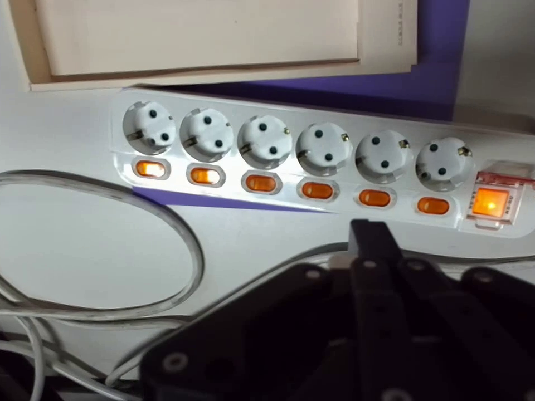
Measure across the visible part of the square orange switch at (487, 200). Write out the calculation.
Real size: about 2.1 cm
Edge pixels: (475, 199), (506, 204)
Size in pixels = sqrt((506 - 475)^2 + (204 - 199)^2) = 31 px
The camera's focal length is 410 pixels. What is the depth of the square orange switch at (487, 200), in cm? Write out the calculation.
Distance = focal length * real size / size in pixels = 410 * 2.1 / 31 = 27.8 cm
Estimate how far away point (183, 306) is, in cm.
38.4
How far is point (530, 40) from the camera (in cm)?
29.1
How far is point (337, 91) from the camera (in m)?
0.311
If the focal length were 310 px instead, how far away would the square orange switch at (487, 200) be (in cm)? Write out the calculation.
Distance = focal length * real size / size in pixels = 310 * 2.1 / 31 = 21.0 cm
